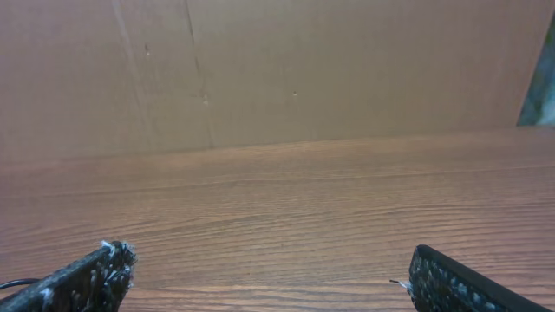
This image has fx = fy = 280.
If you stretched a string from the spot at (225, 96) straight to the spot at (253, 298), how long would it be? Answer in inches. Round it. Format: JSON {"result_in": 17}
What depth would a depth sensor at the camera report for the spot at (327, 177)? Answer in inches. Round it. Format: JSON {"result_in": 19}
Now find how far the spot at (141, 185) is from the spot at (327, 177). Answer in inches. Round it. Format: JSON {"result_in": 13}
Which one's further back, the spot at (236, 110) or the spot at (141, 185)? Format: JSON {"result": "spot at (236, 110)"}
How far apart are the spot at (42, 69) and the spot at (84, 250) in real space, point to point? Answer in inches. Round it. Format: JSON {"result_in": 18}
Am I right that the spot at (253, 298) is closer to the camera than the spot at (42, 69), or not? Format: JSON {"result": true}
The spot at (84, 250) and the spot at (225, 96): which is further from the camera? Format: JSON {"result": "spot at (225, 96)"}
